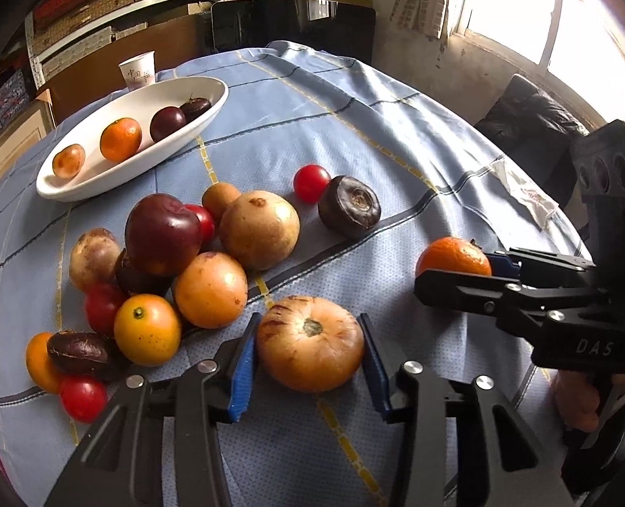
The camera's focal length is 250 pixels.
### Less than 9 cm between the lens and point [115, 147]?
no

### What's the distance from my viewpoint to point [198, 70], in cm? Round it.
38 cm

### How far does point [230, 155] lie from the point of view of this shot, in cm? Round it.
20 cm

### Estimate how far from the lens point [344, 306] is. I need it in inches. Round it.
5 in

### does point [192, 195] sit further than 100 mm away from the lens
yes

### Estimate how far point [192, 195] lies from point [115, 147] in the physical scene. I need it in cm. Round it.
11 cm

